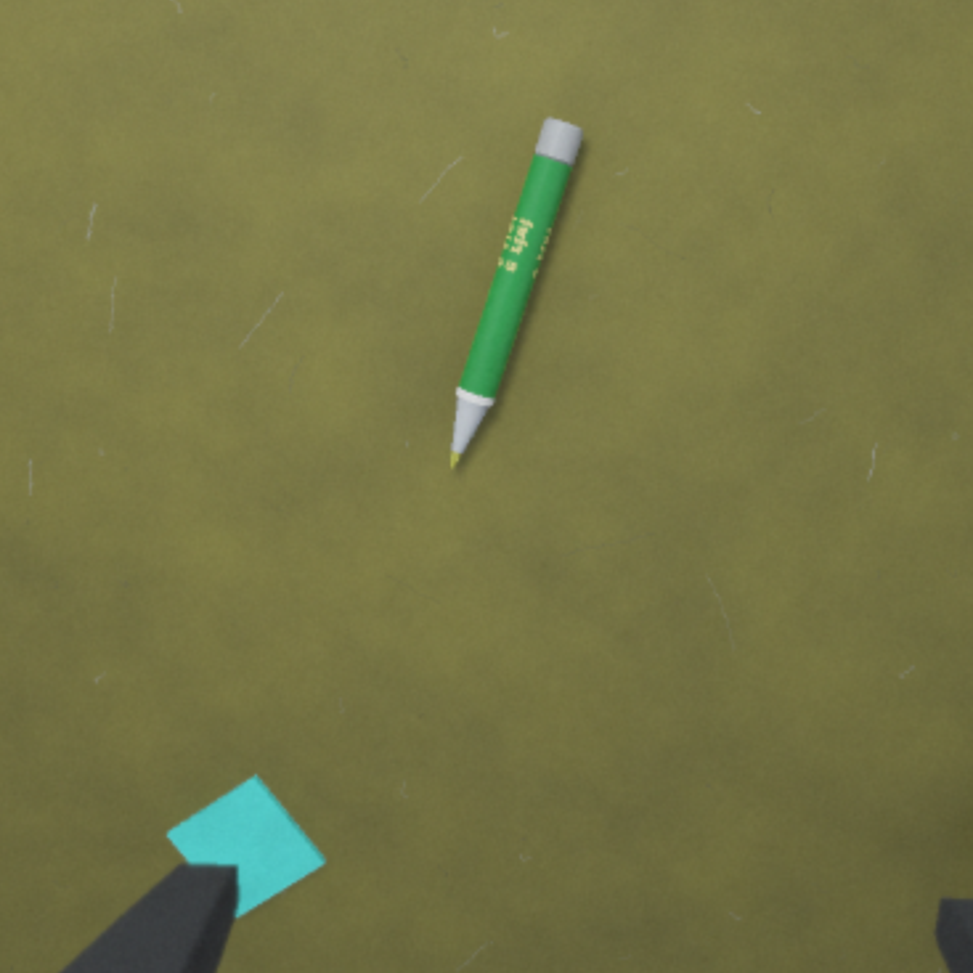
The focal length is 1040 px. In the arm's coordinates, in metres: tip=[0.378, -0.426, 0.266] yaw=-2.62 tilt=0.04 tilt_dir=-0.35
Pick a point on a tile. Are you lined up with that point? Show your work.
Tile: at (250, 841)
Spot straight below the gripper: (564, 396)
Gap right in the picture: about -0.132 m
Gap up in the picture: about -0.215 m
Picture right, in the arm's axes = (cos(yaw), sin(yaw)) = (cos(-2.62), sin(-2.62)) = (-0.867, -0.498)
Picture up, in the arm's axes = (-sin(yaw), cos(yaw)) = (0.498, -0.867)
Move = gap right * picture right + gap up * picture up = -0.132 * (-0.867, -0.498) + (-0.215) * (0.498, -0.867) = (0.007, 0.252) m
New position = tip + move = (0.378, -0.426) + (0.007, 0.252) = (0.385, -0.174) m
Distance to move = sqrt(0.007^2 + 0.252^2) = 0.252 m
Lined up (within 0.02 m)? 0.252 >= 0.02, so no
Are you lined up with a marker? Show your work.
Marker: at (515, 277)
Spot straight below the gripper: (564, 396)
Gap right in the picture: about -0.020 m
Gap up in the picture: about 0.049 m
Picture right, in the arm's axes = (cos(yaw), sin(yaw)) = (cos(-2.62), sin(-2.62)) = (-0.867, -0.498)
Picture up, in the arm's axes = (-sin(yaw), cos(yaw)) = (0.498, -0.867)
Move = gap right * picture right + gap up * picture up = -0.020 * (-0.867, -0.498) + 0.049 * (0.498, -0.867) = (0.042, -0.033) m
New position = tip + move = (0.378, -0.426) + (0.042, -0.033) = (0.420, -0.459) m
Distance to move = sqrt(0.042^2 + (-0.033)^2) = 0.053 m
Lined up (within 0.02 m)? 0.053 >= 0.02, so no
